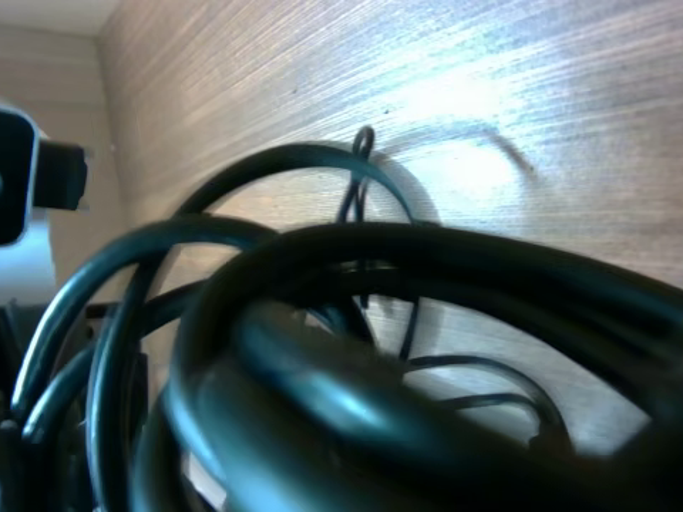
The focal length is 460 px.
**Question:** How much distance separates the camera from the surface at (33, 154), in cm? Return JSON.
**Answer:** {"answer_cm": 14.5}

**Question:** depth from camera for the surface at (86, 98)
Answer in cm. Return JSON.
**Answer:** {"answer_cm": 78.9}

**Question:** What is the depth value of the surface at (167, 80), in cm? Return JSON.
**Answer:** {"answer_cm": 59.7}

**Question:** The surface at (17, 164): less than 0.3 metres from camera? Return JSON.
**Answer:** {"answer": true}

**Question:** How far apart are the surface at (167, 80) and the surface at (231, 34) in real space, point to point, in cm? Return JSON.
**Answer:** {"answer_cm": 17.7}

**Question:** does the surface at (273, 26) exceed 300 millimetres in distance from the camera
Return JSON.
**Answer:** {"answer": true}

